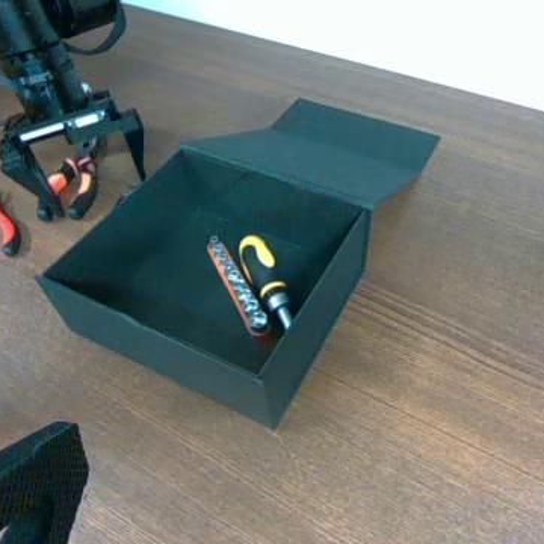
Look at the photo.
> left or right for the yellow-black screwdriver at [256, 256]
left
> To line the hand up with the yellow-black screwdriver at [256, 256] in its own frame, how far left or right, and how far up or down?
2.4 inches left and 4.1 inches down
